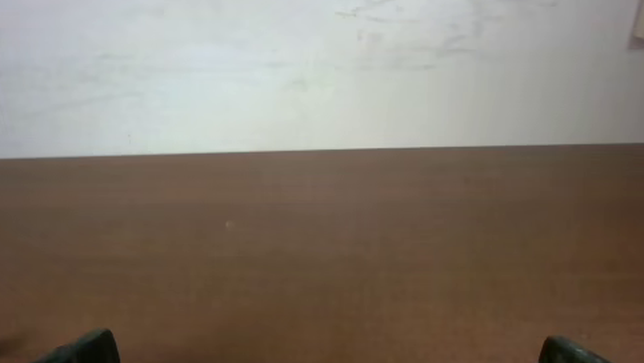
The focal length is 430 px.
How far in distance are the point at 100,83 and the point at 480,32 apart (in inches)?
20.48

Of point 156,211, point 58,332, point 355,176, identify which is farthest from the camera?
point 355,176

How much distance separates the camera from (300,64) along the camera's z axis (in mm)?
586

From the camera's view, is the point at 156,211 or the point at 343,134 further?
the point at 343,134

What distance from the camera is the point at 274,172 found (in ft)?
1.90

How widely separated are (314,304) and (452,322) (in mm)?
110

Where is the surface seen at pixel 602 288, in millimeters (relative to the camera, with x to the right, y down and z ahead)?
(229, 88, 343)

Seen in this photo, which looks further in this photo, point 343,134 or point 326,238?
point 343,134

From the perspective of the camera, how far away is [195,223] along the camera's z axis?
1.574 feet

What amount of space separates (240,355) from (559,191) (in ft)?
1.28

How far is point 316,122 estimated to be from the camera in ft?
2.03

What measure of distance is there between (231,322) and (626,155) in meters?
0.54

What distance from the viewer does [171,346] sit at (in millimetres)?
322

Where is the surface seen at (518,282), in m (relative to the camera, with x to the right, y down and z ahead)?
(0.166, 0.085, 0.359)

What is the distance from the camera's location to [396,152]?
61.0cm

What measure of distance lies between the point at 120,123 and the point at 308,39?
307 millimetres

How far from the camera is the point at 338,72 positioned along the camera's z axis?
1.921 ft

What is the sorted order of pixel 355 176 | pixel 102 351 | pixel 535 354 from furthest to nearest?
pixel 355 176, pixel 535 354, pixel 102 351

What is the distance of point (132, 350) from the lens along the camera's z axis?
0.32 m

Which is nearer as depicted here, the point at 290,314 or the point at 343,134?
the point at 290,314

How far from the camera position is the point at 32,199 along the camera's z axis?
558mm

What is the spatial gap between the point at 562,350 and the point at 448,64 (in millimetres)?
533

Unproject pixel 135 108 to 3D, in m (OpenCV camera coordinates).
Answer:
(-0.270, -0.105, 0.636)
